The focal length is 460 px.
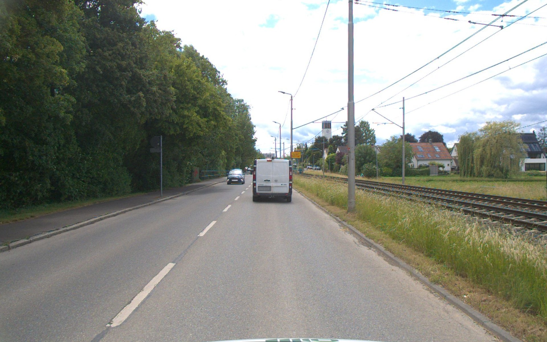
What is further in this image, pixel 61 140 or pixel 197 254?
pixel 61 140

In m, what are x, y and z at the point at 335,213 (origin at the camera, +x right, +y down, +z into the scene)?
(1.94, 1.45, 15.63)

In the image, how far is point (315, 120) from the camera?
46.6 meters

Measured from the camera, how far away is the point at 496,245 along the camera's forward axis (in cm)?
578

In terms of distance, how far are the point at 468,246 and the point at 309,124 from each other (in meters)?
40.7

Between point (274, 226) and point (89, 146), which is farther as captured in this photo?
point (89, 146)

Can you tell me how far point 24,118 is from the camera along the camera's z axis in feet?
48.6

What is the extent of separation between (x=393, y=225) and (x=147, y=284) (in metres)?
6.16

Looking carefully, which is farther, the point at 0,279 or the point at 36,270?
the point at 36,270

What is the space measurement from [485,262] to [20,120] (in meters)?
14.3

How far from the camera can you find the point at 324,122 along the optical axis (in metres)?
46.4

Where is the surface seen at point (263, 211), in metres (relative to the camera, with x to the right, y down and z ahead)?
(-0.54, 1.51, 16.86)

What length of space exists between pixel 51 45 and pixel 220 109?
70.3 ft

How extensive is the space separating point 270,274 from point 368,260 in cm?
203

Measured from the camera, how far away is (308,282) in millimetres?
6377

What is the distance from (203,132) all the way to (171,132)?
2686 mm

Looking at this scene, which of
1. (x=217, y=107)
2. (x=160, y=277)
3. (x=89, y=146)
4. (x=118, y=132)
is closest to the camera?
(x=160, y=277)

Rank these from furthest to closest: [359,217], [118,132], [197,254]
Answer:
[118,132] > [359,217] > [197,254]

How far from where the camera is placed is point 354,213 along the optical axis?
1411 cm

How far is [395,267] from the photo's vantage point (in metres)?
7.55

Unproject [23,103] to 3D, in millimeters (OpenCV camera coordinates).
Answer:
(-7882, -1916, 14240)

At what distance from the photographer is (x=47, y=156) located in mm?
17470

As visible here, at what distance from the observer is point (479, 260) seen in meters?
6.15
